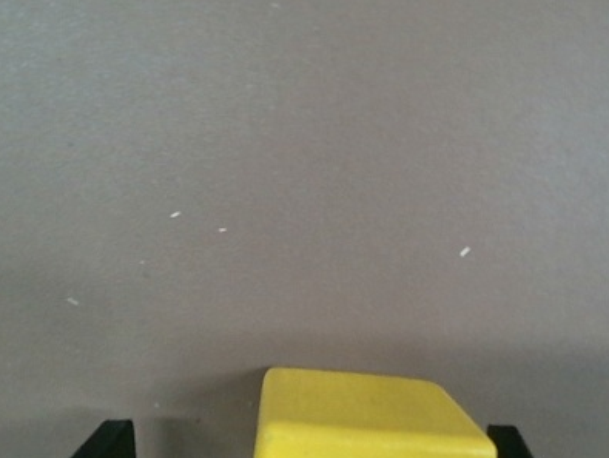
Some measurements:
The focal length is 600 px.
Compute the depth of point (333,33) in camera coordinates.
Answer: Approx. 16.3 centimetres
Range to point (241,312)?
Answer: Approx. 16.3 centimetres
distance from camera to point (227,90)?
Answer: Approx. 16.2 centimetres
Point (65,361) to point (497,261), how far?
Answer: Approx. 12.0 centimetres
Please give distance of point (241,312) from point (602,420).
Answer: Approx. 10.9 centimetres
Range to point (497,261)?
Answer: Approx. 16.5 centimetres
